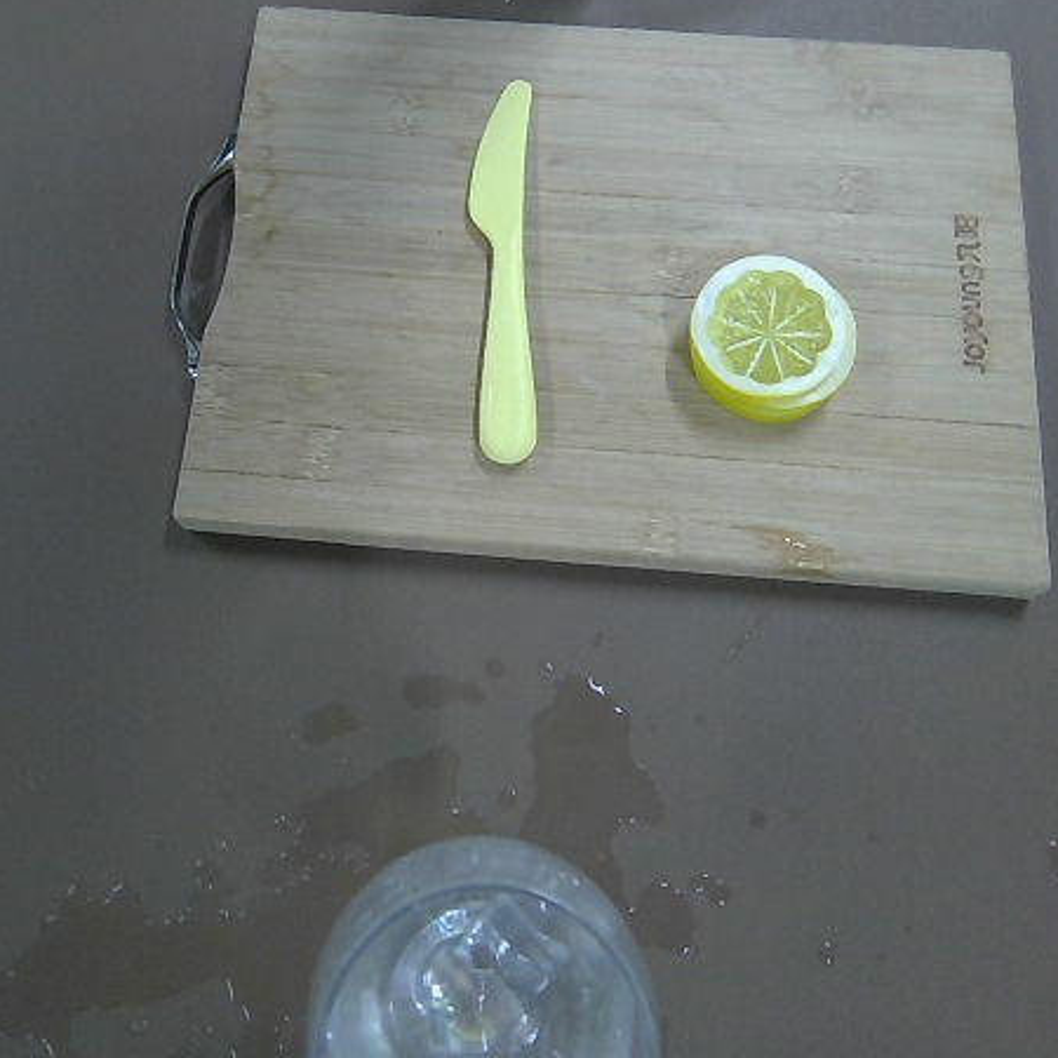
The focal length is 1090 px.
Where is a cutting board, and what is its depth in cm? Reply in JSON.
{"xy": [687, 153], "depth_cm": 45.9}
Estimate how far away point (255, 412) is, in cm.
42.8
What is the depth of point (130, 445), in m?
0.442
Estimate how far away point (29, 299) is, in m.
0.463
